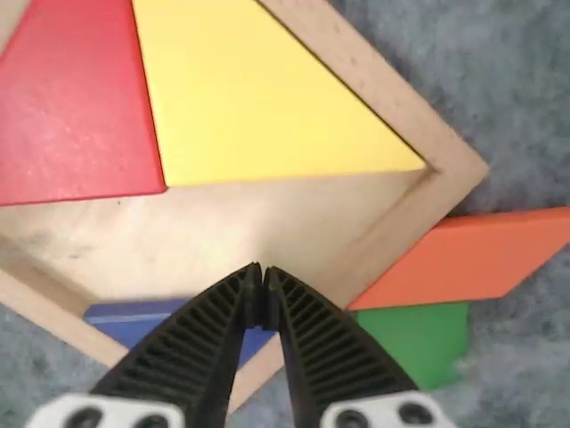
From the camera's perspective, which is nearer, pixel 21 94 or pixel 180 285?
pixel 21 94

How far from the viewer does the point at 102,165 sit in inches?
4.25

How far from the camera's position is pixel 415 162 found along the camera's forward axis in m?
0.110

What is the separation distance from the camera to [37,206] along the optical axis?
0.384 ft

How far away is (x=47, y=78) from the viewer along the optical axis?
9.9cm

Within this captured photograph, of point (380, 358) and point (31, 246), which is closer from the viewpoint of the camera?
point (380, 358)

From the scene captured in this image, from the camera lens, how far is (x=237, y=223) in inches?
4.73

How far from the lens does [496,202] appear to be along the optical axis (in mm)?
120

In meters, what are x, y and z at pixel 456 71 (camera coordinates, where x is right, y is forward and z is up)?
(0.043, 0.107, 0.038)

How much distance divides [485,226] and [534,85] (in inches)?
1.58

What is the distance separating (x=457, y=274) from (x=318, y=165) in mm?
52

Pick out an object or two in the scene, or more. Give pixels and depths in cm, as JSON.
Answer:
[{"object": "orange parallelogram", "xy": [462, 259], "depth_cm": 11.7}, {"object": "yellow triangle", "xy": [259, 97], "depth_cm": 10.3}]

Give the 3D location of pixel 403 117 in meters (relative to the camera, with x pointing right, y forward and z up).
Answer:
(0.028, 0.104, 0.025)

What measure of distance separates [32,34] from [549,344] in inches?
7.10

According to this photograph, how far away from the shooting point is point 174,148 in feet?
0.354

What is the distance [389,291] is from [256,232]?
4.4 centimetres

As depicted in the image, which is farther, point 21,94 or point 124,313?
point 124,313

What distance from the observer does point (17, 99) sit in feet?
0.331
